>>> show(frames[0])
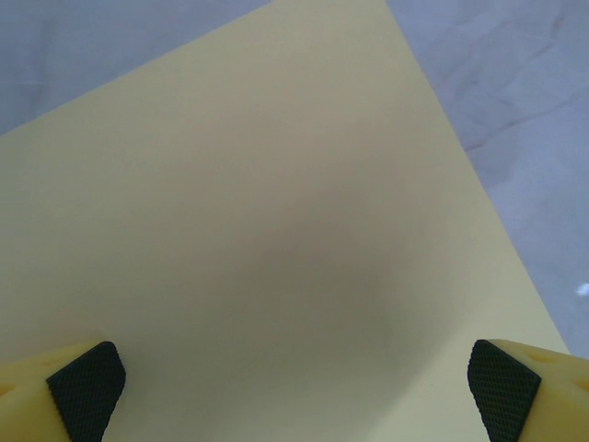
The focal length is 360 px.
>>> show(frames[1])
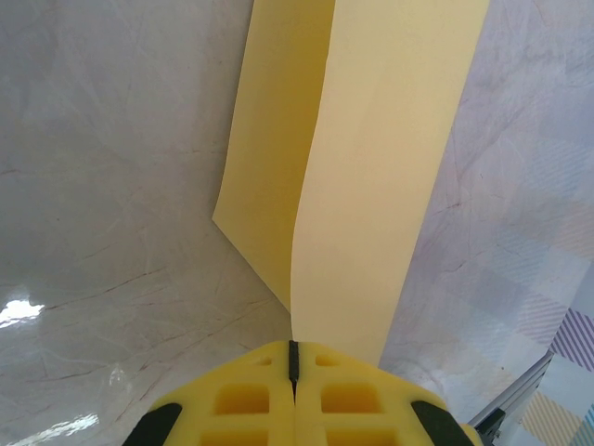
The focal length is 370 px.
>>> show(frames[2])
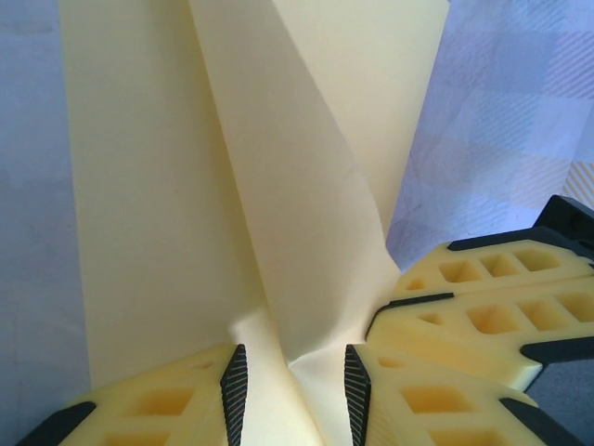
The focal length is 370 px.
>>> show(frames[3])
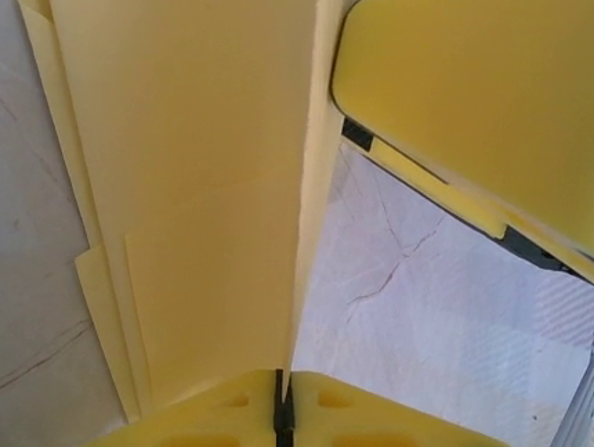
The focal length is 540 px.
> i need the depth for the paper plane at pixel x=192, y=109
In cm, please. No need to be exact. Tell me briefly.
Its depth is about 9 cm.
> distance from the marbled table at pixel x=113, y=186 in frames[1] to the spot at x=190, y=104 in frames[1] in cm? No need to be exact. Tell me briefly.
approx 3 cm
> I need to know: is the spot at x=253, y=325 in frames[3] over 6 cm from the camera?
yes
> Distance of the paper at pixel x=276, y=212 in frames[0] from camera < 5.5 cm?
no
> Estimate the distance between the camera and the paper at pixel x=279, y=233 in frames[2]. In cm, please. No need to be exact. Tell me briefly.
8 cm or so.
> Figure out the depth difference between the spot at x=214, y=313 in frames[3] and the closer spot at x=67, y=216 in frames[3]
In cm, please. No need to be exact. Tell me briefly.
The spot at x=214, y=313 in frames[3] is 3 cm farther back.
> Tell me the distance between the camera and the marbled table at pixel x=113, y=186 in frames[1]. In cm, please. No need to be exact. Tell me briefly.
Its depth is about 9 cm.
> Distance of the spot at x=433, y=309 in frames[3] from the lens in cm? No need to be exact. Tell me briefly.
Somewhere near 20 cm.
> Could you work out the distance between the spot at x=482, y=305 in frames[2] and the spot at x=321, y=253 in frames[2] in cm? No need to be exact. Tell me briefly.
5 cm or so.
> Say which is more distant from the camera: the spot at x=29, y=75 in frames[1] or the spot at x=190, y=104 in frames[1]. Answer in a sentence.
The spot at x=190, y=104 in frames[1] is the more distant one.
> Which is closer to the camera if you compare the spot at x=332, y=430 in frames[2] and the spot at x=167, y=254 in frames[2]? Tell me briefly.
I'd say the spot at x=167, y=254 in frames[2].
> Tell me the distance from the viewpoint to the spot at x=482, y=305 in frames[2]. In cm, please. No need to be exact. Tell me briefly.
I'd say 10 cm.
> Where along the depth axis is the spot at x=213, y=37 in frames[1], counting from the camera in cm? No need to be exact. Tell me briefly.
About 9 cm.
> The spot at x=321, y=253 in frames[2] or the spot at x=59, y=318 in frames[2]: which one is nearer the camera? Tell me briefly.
Going with the spot at x=59, y=318 in frames[2].
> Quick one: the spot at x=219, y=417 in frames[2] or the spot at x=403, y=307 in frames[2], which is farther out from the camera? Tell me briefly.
The more distant is the spot at x=403, y=307 in frames[2].
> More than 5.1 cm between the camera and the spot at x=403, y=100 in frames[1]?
yes
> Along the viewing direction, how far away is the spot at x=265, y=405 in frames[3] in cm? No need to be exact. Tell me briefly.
It's 8 cm away.
